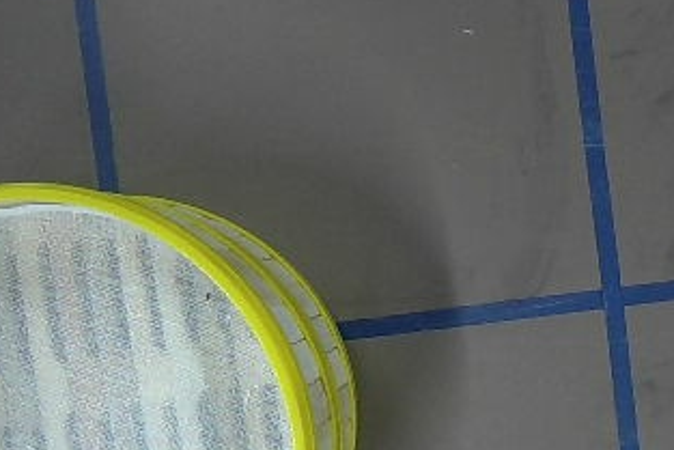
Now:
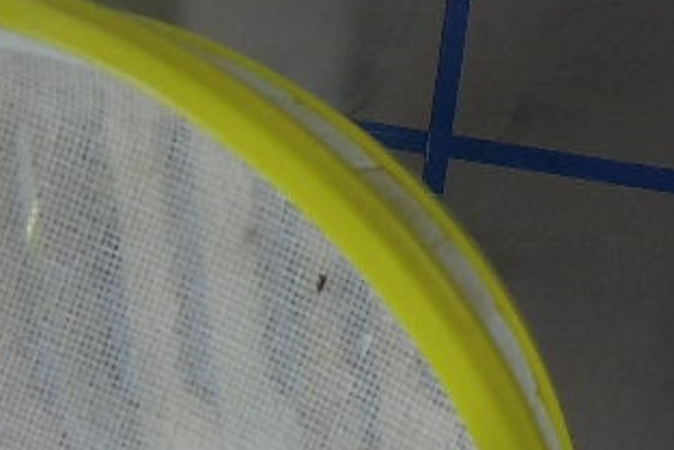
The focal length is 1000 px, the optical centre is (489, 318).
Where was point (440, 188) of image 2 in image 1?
[623, 332]
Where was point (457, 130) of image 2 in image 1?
[625, 281]
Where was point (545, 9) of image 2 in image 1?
[671, 165]
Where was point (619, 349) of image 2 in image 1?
out of view
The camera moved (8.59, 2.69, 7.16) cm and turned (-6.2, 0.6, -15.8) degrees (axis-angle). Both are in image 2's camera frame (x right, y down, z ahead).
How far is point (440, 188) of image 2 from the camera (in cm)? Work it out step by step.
Match in image 1: (623, 332)
Lens distortion: small
Corrected for the turn = (623, 332) rotated by (6.2, -0.6, 15.8) degrees = (619, 260)
Parallax in x = 619 − 440 = 179 px
Pixels from centre = 619 − 489 = 130 px
Depth = (focal length × move right − pixels from centre × move ahead) / parallax = (1000 × 8.59 − 130 × 7.16) / 179 = (8590 − 930.8) / 179 = 7659.2 / 179 = 42.8 cm
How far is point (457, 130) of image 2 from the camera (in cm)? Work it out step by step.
Match in image 1: (625, 281)
Lens distortion: small
Corrected for the turn = (625, 281) rotated by (6.2, -0.6, 15.8) degrees = (635, 211)
Parallax in x = 635 − 457 = 178 px
Pixels from centre = 635 − 489 = 146 px
Depth = (focal length × move right − pixels from centre × move ahead) / parallax = (1000 × 8.59 − 146 × 7.16) / 178 = (8590 − 1045.36) / 178 = 7544.64 / 178 = 42.4 cm
